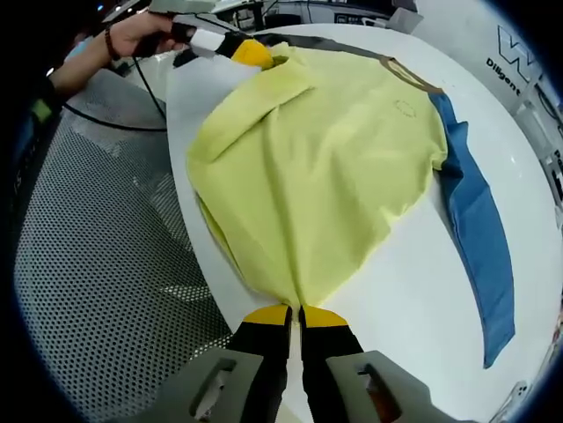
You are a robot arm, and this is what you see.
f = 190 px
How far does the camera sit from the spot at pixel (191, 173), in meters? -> 0.157 meters.
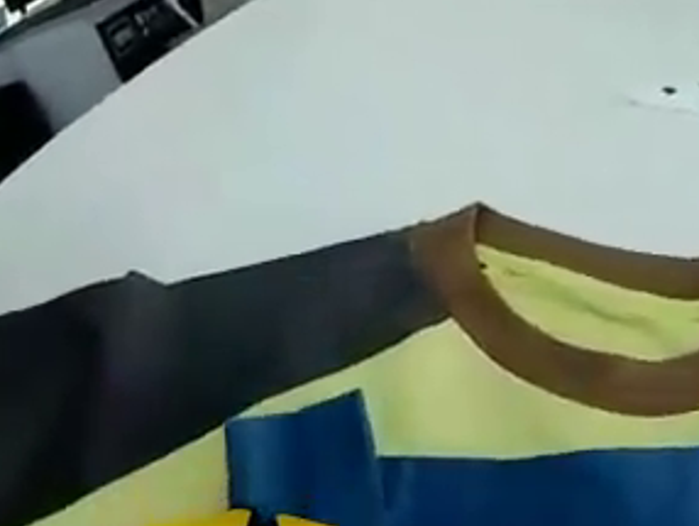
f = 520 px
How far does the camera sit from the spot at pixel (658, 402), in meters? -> 0.129 meters.
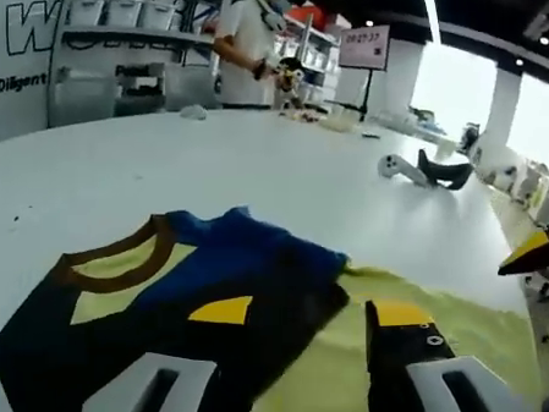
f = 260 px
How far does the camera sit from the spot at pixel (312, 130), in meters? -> 1.006 meters.
